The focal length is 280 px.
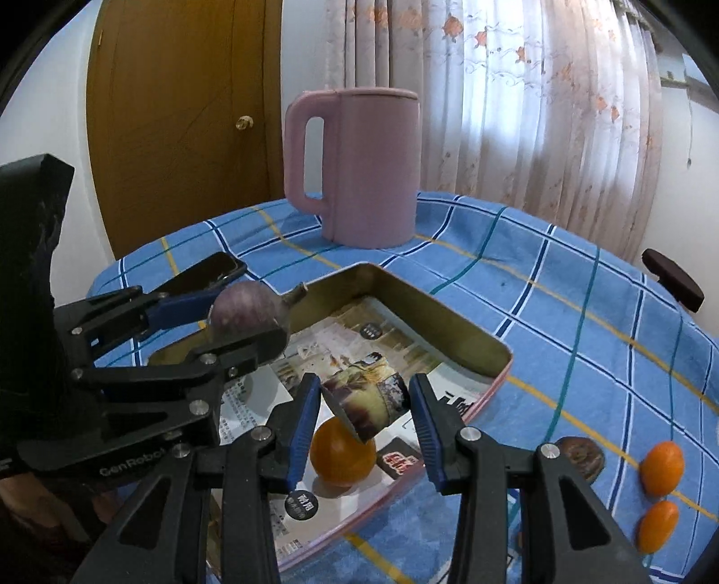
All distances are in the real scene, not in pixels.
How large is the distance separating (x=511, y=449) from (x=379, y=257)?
289 millimetres

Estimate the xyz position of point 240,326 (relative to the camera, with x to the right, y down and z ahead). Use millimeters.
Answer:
(-62, 9, 132)

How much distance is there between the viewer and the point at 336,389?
0.354ft

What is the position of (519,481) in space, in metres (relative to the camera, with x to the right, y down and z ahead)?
(0.048, 0.053, 0.062)

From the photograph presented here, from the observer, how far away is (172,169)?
2.334ft

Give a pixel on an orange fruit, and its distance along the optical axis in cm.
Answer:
(344, 454), 11.7 cm

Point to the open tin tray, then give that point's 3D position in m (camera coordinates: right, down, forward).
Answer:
(450, 324), at (0.062, 0.010, 0.190)

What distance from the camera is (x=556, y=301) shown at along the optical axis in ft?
0.867

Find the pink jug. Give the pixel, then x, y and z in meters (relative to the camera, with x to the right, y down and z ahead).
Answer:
(360,166), at (-0.003, -0.174, 0.305)

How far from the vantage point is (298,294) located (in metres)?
0.158

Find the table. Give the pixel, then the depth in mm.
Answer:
(562,288), 273 mm

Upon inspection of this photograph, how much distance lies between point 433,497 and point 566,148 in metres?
1.441

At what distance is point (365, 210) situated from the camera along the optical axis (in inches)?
13.20

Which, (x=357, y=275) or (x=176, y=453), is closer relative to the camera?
(x=176, y=453)

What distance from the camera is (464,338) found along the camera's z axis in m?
0.184

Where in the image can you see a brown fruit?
[582,456]

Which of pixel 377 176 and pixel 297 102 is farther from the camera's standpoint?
pixel 377 176

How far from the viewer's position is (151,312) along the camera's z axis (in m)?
0.122

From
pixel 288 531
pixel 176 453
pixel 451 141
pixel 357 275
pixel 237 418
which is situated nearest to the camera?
pixel 176 453

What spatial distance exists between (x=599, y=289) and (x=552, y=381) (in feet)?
0.552

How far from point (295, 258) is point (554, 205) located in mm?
1277

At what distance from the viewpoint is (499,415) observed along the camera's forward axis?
0.543 feet
